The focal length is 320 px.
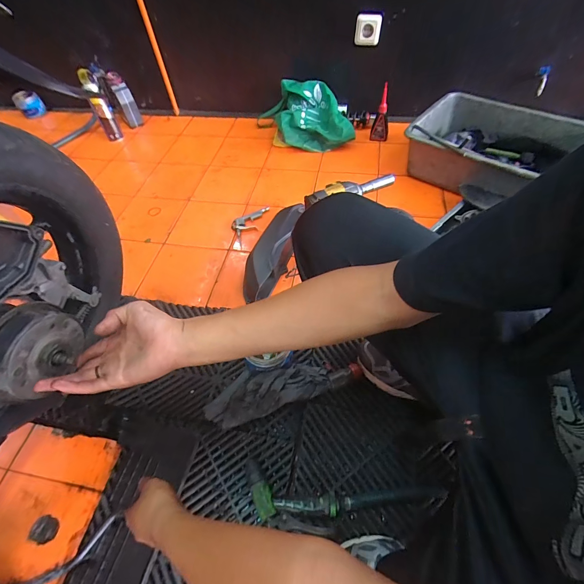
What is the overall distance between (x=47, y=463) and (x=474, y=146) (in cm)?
129.0

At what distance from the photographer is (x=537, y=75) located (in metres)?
0.97

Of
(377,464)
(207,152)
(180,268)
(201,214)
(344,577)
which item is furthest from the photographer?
(207,152)

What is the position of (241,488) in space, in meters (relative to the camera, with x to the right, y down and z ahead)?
(-0.089, 0.344, 0.554)

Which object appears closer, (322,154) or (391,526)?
(391,526)

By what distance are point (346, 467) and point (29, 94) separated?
1.63 meters

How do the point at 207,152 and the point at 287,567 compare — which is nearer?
the point at 287,567

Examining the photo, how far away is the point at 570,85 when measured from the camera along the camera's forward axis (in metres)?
1.02

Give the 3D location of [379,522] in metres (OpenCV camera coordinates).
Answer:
(0.141, 0.372, 0.511)

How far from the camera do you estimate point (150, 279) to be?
0.82 m

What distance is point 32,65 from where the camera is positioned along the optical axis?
1.15 meters

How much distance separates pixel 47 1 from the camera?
1035 mm

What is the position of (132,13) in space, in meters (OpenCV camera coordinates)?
(-0.534, -0.929, 1.056)

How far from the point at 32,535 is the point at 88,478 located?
101 millimetres

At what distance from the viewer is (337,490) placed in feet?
1.77

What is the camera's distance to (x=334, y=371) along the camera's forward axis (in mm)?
647

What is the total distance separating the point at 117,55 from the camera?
1.16 m

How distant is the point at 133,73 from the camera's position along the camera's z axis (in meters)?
1.22

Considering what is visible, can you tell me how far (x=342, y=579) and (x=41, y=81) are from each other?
5.544ft

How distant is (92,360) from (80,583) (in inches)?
14.50

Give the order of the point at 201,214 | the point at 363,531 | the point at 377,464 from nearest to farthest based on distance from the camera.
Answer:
the point at 363,531 → the point at 377,464 → the point at 201,214

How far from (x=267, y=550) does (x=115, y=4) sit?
58.83 inches
